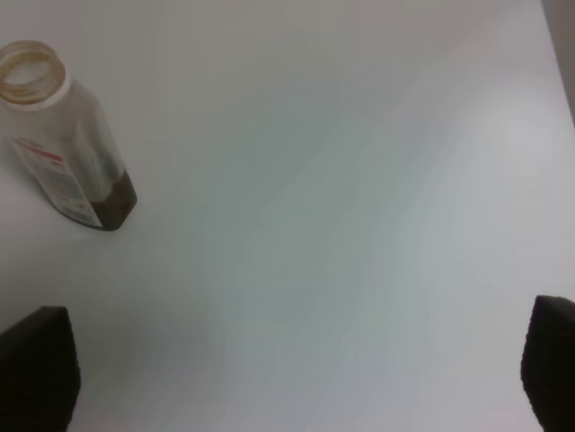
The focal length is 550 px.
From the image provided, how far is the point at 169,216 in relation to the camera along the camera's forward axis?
1.407 ft

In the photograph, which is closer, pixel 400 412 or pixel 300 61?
pixel 400 412

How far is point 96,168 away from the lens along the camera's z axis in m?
0.351

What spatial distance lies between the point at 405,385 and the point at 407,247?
4.35 inches

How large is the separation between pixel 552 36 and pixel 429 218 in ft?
0.970

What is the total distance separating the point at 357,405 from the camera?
374 mm

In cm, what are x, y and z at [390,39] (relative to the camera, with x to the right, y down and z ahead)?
(10.3, -18.1, 56.5)

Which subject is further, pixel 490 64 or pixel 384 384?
pixel 490 64

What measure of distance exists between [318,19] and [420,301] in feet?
1.029

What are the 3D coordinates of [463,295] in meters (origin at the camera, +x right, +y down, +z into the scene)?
(0.135, 0.061, 0.426)

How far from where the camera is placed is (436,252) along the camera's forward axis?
443 millimetres

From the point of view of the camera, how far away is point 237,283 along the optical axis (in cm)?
40.8

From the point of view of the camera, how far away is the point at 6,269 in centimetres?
39.1

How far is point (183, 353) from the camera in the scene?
37.7 centimetres

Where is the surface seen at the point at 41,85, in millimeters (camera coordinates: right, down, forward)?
(-131, -69, 292)

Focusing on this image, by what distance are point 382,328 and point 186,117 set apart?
0.244 metres

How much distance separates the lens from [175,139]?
466 mm

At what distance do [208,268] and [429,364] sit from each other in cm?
17.4

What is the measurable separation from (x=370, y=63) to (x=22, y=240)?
35.1cm

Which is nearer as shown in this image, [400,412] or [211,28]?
[400,412]

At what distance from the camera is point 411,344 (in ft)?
1.314
